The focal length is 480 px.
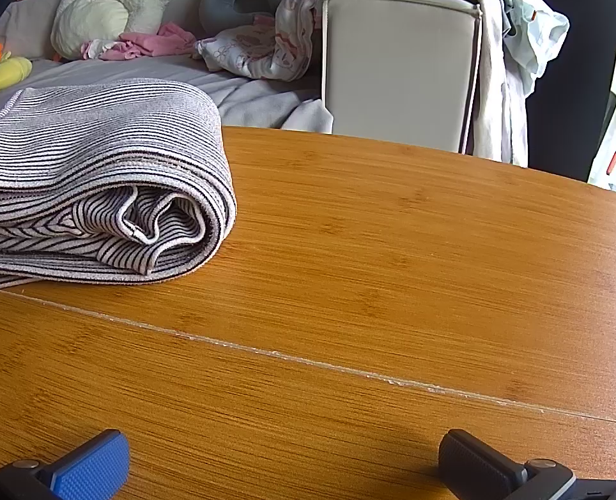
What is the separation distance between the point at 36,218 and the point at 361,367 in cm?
17.0

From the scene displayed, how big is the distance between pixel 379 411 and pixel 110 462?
3.79 inches

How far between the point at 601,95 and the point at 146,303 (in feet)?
4.14

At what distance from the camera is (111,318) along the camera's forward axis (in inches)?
7.96

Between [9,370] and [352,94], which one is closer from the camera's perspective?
[9,370]

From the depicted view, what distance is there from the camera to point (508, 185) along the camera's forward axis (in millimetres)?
341

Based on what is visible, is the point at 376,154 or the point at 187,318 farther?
the point at 376,154

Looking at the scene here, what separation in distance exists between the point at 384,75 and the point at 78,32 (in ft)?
3.67

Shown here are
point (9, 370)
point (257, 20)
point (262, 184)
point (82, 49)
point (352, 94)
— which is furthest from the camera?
point (82, 49)

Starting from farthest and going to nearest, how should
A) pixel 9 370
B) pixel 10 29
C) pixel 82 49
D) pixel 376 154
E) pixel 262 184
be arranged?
pixel 10 29 → pixel 82 49 → pixel 376 154 → pixel 262 184 → pixel 9 370

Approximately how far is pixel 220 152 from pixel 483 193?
0.615 ft

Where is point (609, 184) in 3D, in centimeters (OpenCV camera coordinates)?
(108.4, -27.7, 147.1)

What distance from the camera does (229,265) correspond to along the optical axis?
239 millimetres

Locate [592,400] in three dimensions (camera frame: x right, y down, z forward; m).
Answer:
(0.121, 0.058, 0.168)

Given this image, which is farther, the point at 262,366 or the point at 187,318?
the point at 187,318

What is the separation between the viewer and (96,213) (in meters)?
0.20

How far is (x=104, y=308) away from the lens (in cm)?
20.8

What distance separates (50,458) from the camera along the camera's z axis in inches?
5.41

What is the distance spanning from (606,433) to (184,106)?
27.3 cm

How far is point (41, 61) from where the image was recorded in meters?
1.43

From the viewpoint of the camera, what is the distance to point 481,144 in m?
0.80

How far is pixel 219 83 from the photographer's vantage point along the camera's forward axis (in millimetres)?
873

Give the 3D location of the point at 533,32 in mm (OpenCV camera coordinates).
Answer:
(449, -450, 811)
